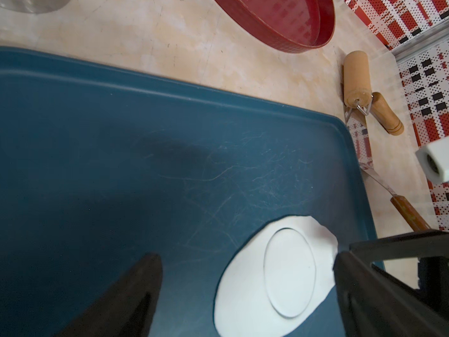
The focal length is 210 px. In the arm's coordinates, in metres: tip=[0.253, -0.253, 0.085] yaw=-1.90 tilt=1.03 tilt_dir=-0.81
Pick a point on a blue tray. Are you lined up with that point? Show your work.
Blue tray: at (96, 165)
Spot straight below the gripper: (186, 256)
Gap right in the picture ≈ -0.062 m
Gap up in the picture ≈ 0.048 m
Picture right, in the arm's axes = (cos(yaw), sin(yaw)) = (cos(-1.90), sin(-1.90)) = (-0.323, -0.946)
Picture up, in the arm's axes = (-sin(yaw), cos(yaw)) = (0.946, -0.323)
Move = gap right × picture right + gap up × picture up = -0.062 × (-0.323, -0.946) + 0.048 × (0.946, -0.323) = (0.065, 0.043) m
New position = tip + move = (0.253, -0.253) + (0.065, 0.043) = (0.318, -0.210) m
Length of the move = √(0.065² + 0.043²) = 0.078 m
Lined up (within 0.02 m)? 0.078 ≥ 0.02, so no
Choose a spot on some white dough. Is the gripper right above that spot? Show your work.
White dough: at (277, 280)
Spot straight below the gripper: (186, 256)
Gap right in the picture ≈ 0.080 m
Gap up in the picture ≈ -0.020 m
Picture right, in the arm's axes = (cos(yaw), sin(yaw)) = (cos(-1.90), sin(-1.90)) = (-0.323, -0.946)
Picture up, in the arm's axes = (-sin(yaw), cos(yaw)) = (0.946, -0.323)
Move = gap right × picture right + gap up × picture up = 0.080 × (-0.323, -0.946) + (-0.020) × (0.946, -0.323) = (-0.045, -0.069) m
New position = tip + move = (0.253, -0.253) + (-0.045, -0.069) = (0.208, -0.322) m
Length of the move = √((-0.045)² + (-0.069)²) = 0.082 m
Lined up (within 0.02 m)? 0.082 ≥ 0.02, so no
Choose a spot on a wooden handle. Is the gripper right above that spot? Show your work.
Wooden handle: at (381, 110)
Spot straight below the gripper: (186, 256)
Gap right in the picture ≈ 0.339 m
Gap up in the picture ≈ 0.212 m
Picture right, in the arm's axes = (cos(yaw), sin(yaw)) = (cos(-1.90), sin(-1.90)) = (-0.323, -0.946)
Picture up, in the arm's axes = (-sin(yaw), cos(yaw)) = (0.946, -0.323)
Move = gap right × picture right + gap up × picture up = 0.339 × (-0.323, -0.946) + 0.212 × (0.946, -0.323) = (0.091, -0.389) m
New position = tip + move = (0.253, -0.253) + (0.091, -0.389) = (0.344, -0.642) m
Length of the move = √(0.091² + (-0.389)²) = 0.400 m
Lined up (within 0.02 m)? 0.400 ≥ 0.02, so no
